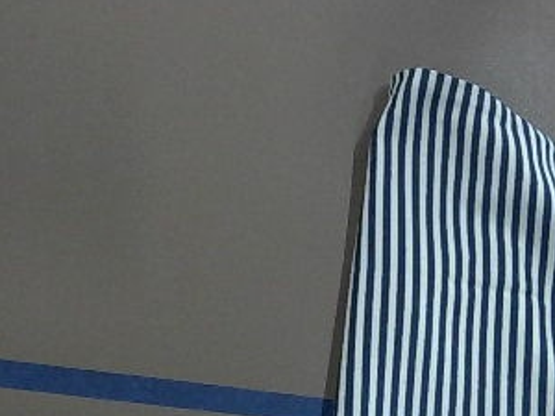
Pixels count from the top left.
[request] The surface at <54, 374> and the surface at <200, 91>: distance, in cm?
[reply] 12.7
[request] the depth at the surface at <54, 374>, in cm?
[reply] 32.6
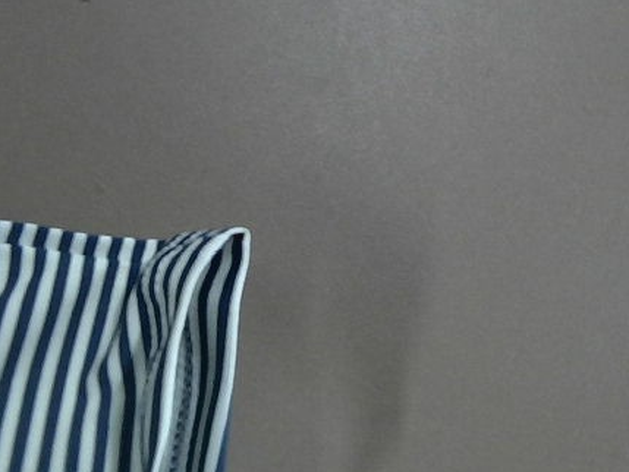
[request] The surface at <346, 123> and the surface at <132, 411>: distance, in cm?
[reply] 9.8
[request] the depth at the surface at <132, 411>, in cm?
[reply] 15.8
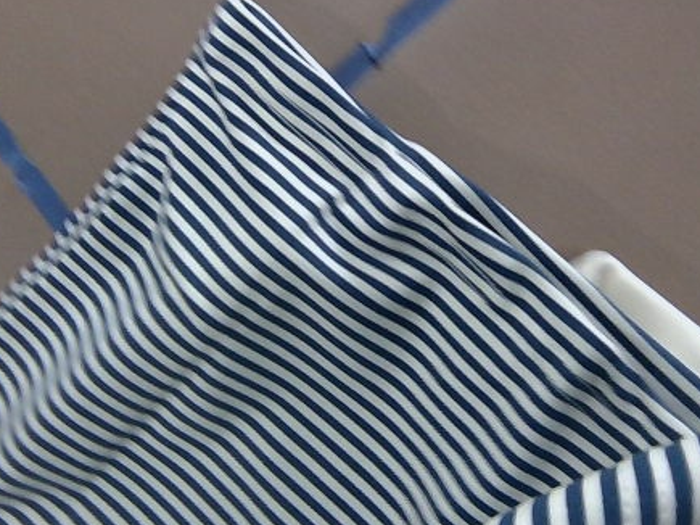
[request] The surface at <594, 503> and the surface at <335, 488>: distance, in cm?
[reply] 9.2
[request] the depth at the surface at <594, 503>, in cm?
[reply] 19.2
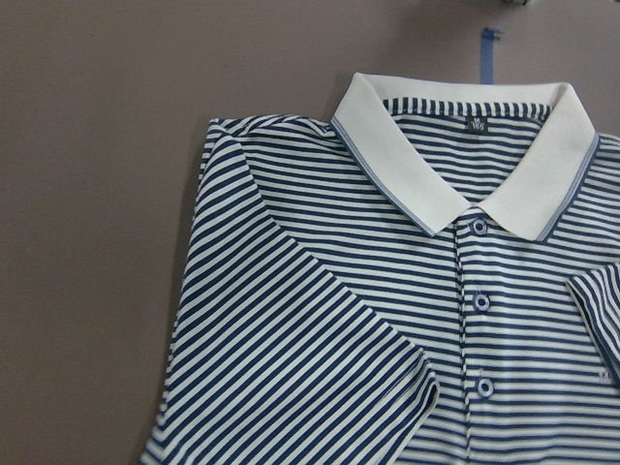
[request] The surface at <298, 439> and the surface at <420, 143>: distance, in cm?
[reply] 20.1
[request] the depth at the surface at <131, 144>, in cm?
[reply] 28.0
